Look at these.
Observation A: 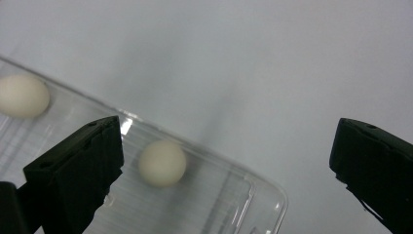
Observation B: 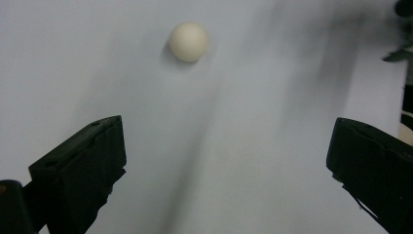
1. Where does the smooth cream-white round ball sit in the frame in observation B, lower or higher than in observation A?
higher
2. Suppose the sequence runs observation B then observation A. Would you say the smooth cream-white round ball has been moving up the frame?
no
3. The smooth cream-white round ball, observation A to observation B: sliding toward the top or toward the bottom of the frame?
toward the top
